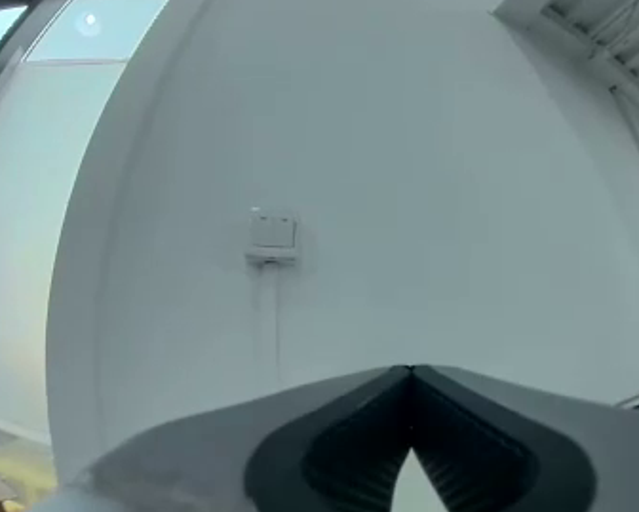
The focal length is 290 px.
Input: Is point (504, 50) less than 80 inches out from the lens?
Output: yes
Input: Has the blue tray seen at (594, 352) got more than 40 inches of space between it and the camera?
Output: I don't see a blue tray.
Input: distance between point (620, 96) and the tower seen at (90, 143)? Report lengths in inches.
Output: I can't spot any tower.
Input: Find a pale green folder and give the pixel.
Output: I'd need a view that shows the pale green folder, and this one doesn't.
Input: Find the white wall. Give the pixel, then the depth in inches.
Output: (417, 107), 25.2 inches
